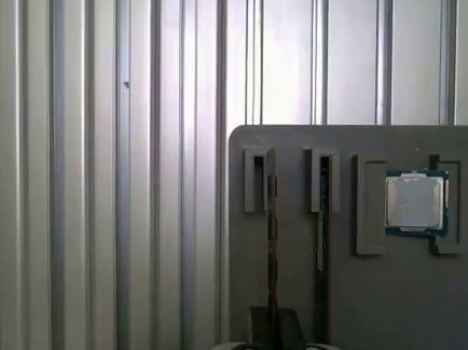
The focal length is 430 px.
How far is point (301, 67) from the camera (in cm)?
25.5
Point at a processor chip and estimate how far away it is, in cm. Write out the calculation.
Pixel: (416, 194)
Edge pixels: (416, 171), (416, 235)
Size in pixels = 235 − 171 = 64 px
Actual size ≈ 3.7 cm
Depth = focal length × actual size ÷ size in pixels = 430 × 3.7 ÷ 64 = 24.9 cm
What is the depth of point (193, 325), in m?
0.259
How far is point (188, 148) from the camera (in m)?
0.256
